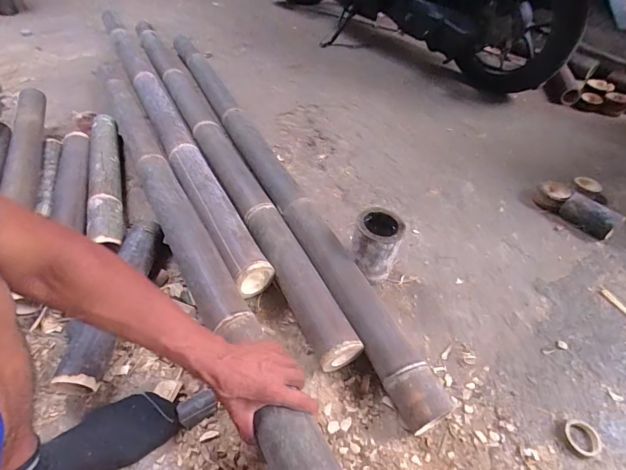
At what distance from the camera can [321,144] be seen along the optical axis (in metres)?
1.152

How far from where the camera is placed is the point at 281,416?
46.5 centimetres

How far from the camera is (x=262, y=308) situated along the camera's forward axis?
2.333ft

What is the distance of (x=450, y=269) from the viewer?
2.635ft

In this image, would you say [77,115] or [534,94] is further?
[534,94]

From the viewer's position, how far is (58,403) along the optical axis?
566 millimetres

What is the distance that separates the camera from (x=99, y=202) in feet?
2.589

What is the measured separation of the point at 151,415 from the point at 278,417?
0.728 ft

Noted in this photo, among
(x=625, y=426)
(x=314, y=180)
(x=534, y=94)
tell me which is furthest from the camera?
(x=534, y=94)

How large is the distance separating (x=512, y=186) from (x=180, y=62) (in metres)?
1.376

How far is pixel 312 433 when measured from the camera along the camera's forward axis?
1.513 ft

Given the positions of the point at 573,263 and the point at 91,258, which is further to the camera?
the point at 573,263

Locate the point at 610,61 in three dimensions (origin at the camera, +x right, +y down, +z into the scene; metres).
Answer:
(1.259, -0.732, 1.486)

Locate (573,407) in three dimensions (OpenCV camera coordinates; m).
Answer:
(0.448, 0.296, 0.603)

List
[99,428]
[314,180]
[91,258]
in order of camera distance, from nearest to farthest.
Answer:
[91,258], [99,428], [314,180]

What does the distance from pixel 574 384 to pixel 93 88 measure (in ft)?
6.078

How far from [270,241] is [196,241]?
148mm

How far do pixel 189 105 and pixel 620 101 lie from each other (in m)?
1.615

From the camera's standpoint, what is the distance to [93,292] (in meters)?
0.380

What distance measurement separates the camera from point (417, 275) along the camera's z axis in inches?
31.17

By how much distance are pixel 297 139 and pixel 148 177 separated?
50.9 centimetres

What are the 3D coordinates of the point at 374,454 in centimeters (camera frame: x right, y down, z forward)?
(9.5, 34.2, 54.6)

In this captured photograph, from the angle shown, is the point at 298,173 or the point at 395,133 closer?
the point at 298,173
